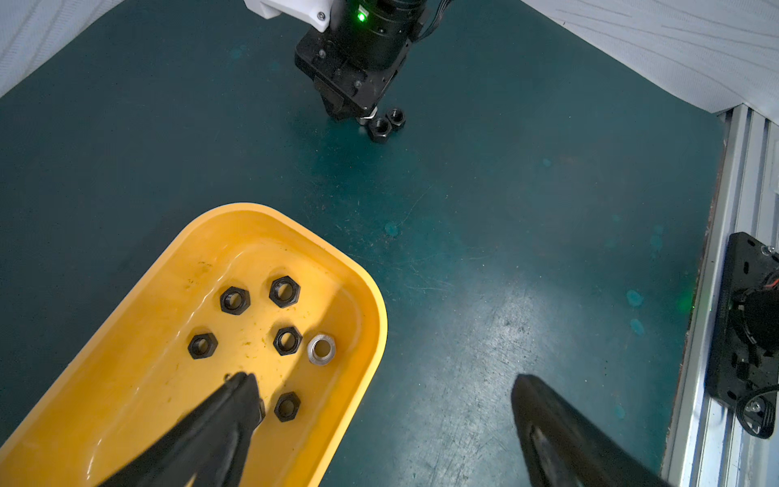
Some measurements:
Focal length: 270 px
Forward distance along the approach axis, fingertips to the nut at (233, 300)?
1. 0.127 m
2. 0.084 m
1
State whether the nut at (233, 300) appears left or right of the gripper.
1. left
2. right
1
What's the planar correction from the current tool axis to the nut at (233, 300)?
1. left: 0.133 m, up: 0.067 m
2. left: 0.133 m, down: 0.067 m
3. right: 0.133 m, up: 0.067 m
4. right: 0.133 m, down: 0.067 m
2
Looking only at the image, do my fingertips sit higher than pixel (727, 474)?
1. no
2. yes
2
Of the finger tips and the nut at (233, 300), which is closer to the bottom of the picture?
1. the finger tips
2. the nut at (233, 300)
1
